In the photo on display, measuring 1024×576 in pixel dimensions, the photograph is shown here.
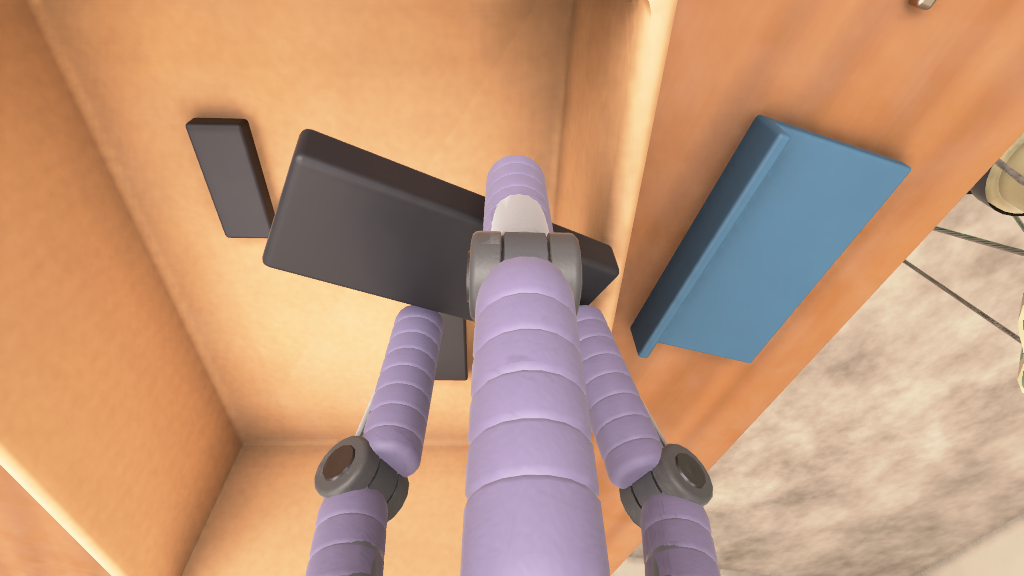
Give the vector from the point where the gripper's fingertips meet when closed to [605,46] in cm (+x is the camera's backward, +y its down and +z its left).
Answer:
(-1.6, -7.5, -2.7)

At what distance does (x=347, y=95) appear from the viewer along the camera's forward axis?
0.24 metres

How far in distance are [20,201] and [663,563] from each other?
0.879 ft

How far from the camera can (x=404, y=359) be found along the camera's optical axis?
0.415 feet

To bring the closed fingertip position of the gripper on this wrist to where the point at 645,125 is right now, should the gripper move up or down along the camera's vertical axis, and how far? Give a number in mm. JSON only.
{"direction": "up", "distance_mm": 45}

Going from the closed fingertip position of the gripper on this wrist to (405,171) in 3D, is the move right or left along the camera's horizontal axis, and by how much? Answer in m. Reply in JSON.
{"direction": "left", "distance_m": 0.024}

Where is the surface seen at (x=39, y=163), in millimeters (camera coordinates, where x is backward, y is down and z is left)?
(-215, -53, 199)

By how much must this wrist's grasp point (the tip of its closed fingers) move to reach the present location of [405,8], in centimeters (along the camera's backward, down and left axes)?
(-8.4, -12.3, 4.5)

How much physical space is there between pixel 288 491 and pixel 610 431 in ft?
1.07

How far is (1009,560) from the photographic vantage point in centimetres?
218.1

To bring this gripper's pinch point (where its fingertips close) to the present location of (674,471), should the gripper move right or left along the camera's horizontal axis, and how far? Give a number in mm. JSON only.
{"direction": "right", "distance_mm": 34}

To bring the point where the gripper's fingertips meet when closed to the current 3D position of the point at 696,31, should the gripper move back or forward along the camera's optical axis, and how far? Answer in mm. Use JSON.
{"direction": "forward", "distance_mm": 100}

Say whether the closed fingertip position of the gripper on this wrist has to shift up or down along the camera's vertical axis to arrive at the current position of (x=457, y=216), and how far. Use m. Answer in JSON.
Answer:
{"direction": "up", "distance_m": 0.021}

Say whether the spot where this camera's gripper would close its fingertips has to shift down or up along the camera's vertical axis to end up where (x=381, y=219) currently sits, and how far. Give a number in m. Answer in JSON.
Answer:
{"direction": "up", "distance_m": 0.020}

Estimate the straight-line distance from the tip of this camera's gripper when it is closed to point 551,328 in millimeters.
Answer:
70

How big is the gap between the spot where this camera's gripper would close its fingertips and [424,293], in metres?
0.02

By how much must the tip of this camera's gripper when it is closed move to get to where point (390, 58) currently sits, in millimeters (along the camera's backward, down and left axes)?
(-96, -107, 54)

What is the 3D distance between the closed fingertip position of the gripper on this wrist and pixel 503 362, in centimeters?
7.4

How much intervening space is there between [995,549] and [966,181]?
9.729ft

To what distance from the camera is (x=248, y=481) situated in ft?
1.21
